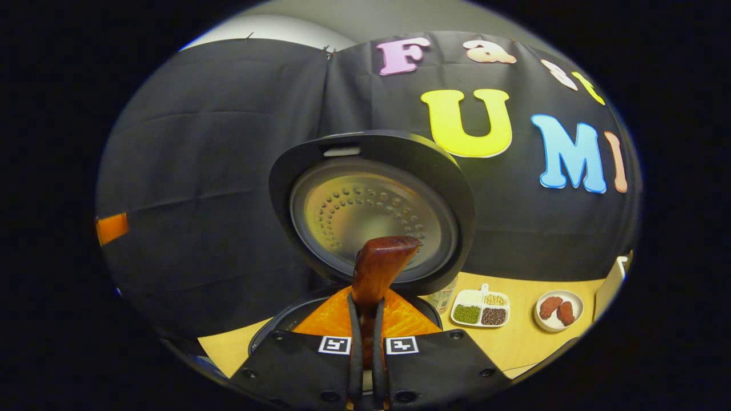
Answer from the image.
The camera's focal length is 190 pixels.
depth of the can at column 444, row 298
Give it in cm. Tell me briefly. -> Looks like 36.0 cm.
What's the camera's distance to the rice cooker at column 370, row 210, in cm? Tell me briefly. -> Roughly 19.1 cm from the viewpoint.
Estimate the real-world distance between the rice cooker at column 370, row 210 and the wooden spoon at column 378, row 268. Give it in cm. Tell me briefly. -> Estimated: 10.1 cm.
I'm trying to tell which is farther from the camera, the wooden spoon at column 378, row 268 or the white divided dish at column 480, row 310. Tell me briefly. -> The white divided dish is deeper.
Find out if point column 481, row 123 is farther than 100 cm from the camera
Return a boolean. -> False
